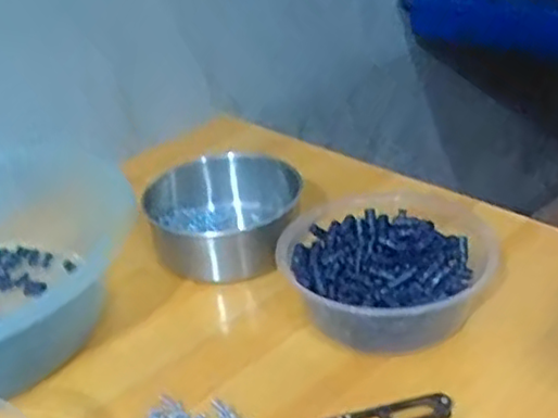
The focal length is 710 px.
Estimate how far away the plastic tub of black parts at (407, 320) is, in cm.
49.4
